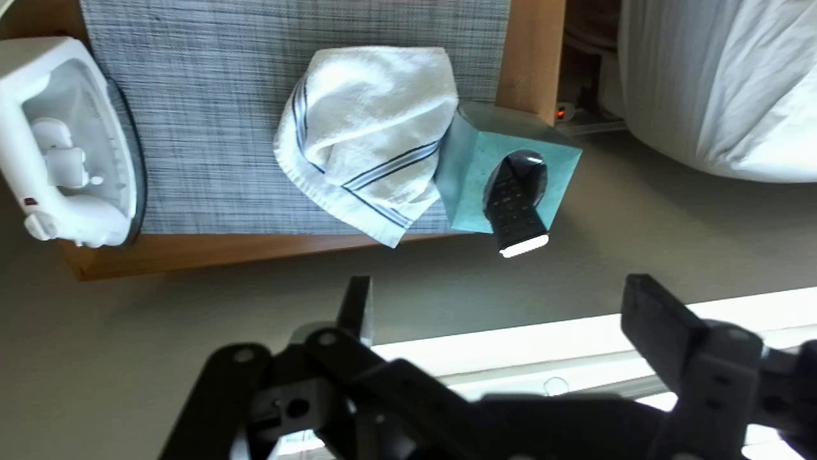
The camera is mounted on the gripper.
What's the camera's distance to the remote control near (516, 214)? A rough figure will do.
48 centimeters

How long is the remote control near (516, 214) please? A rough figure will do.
9 centimeters

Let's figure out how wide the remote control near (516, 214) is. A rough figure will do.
5 centimeters

